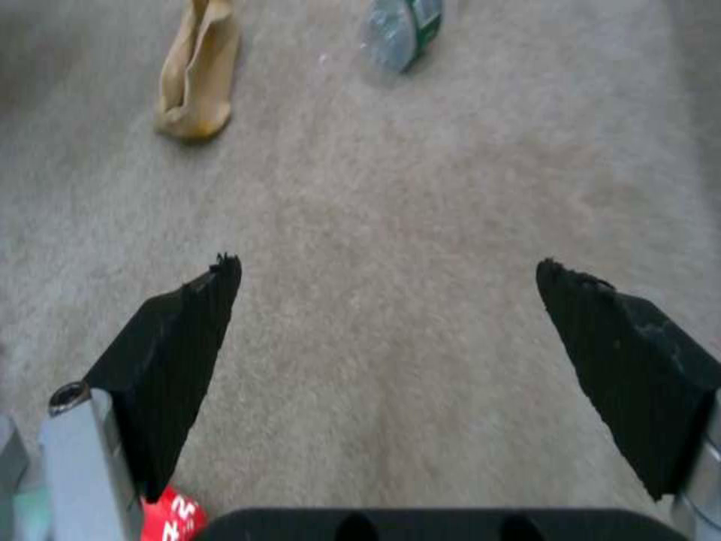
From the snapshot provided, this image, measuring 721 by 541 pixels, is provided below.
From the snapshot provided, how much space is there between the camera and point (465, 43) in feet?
1.412

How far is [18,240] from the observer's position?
33.2 centimetres

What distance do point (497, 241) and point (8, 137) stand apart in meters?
0.509

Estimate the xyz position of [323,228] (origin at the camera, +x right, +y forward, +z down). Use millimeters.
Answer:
(-35, 321, -31)

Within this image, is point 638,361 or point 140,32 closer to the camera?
point 638,361

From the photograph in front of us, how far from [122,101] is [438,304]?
15.42 inches

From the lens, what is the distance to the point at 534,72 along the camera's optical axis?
1.316 ft

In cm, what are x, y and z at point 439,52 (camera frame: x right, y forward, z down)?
(8.8, 42.4, -19.2)

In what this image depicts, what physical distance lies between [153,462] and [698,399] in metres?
0.106

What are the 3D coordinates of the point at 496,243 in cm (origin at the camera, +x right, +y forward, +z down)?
(11.0, 30.6, -1.9)

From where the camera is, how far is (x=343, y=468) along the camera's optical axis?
23.7cm

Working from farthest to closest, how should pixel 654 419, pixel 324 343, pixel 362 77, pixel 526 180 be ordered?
pixel 362 77 > pixel 526 180 > pixel 324 343 > pixel 654 419

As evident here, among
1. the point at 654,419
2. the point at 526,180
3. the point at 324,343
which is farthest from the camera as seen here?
the point at 526,180

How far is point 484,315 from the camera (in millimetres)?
279

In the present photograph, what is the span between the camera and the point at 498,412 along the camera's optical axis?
248 millimetres

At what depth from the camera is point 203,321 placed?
0.097 m

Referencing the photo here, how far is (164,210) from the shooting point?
0.339 m

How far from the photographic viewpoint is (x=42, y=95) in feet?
1.398

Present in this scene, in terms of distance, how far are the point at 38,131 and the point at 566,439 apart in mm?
548

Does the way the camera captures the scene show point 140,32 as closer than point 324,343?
No

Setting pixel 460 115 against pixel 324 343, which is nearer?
pixel 324 343

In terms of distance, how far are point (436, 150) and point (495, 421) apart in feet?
0.650

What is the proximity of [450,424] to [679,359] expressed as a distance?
181 millimetres
